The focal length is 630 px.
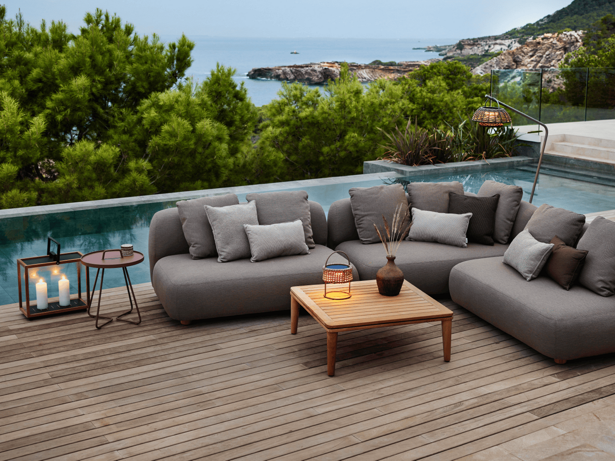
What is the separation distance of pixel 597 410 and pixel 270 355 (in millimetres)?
1752

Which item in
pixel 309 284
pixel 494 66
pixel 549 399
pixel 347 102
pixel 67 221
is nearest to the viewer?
pixel 549 399

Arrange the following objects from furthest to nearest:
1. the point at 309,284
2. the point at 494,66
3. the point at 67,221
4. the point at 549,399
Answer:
the point at 494,66 > the point at 67,221 > the point at 309,284 > the point at 549,399

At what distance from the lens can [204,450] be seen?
2.71 m

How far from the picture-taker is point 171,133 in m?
10.6

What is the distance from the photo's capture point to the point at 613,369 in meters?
3.41

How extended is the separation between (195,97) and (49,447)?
9417 millimetres

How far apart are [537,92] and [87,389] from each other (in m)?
12.2

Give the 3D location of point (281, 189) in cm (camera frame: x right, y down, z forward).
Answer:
(-28, -45, 676)

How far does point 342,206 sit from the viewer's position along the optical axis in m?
4.95

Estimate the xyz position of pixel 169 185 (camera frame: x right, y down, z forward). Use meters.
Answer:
(-2.44, -0.80, 11.20)

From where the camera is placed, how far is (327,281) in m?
3.76

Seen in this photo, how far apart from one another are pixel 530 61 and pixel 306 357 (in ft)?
127

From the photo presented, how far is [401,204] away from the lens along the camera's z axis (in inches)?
193

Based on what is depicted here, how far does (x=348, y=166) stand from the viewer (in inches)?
495

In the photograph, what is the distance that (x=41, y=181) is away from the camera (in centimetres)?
1061

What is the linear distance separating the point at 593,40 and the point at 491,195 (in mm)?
33508

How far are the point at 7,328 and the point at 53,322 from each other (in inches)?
10.5

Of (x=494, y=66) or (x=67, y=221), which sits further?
(x=494, y=66)

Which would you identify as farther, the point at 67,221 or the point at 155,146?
the point at 155,146

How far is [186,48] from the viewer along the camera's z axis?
38.9 feet

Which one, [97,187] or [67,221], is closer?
[67,221]

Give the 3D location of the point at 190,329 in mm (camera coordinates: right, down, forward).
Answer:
(-746, 637, 4059)
